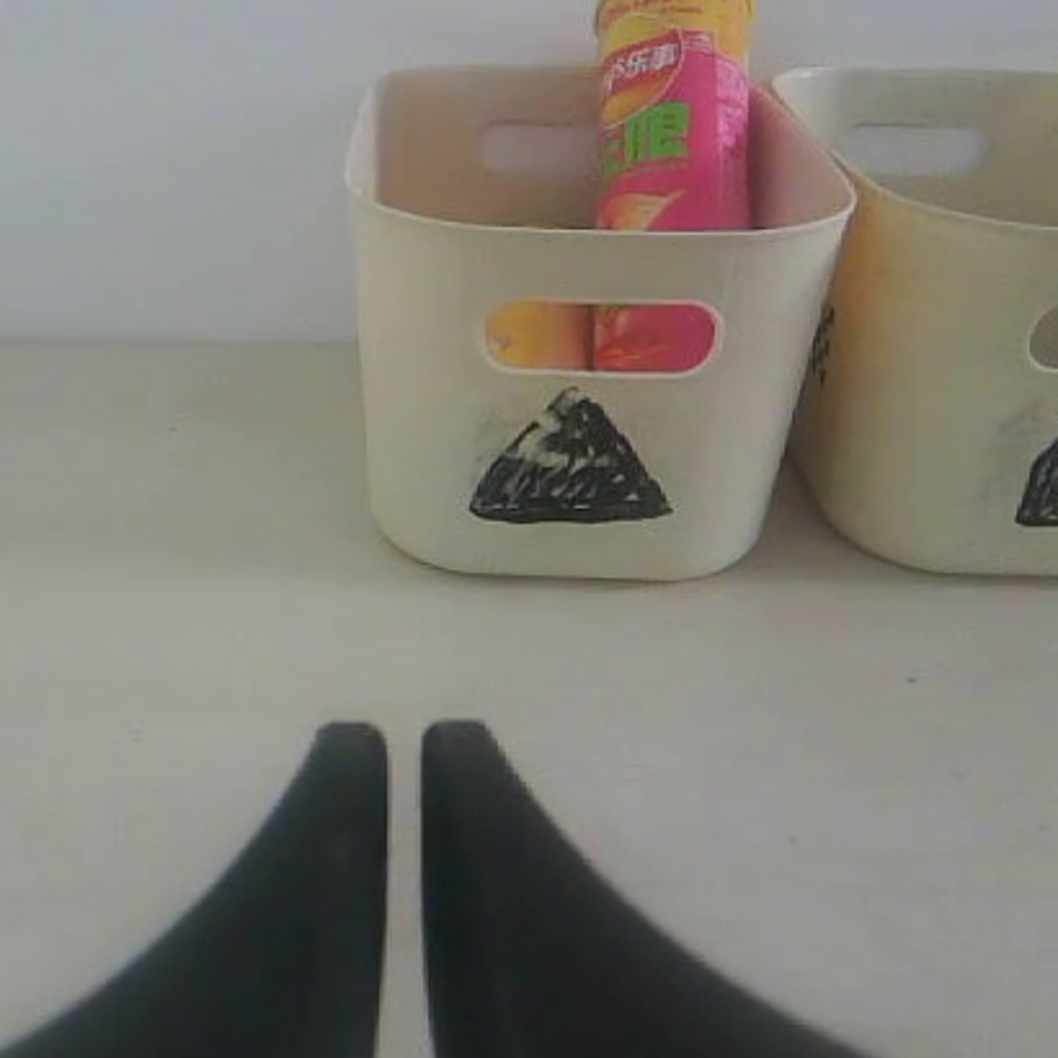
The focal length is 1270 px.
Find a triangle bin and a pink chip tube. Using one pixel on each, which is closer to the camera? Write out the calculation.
Triangle bin: at (419, 447), depth ≈ 47.1 cm
Pink chip tube: at (674, 117), depth ≈ 54.1 cm
Comparison: 47.1 < 54.1
Closer to the camera: triangle bin
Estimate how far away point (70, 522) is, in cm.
54.3
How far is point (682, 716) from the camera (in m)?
0.434
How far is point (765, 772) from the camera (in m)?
0.410
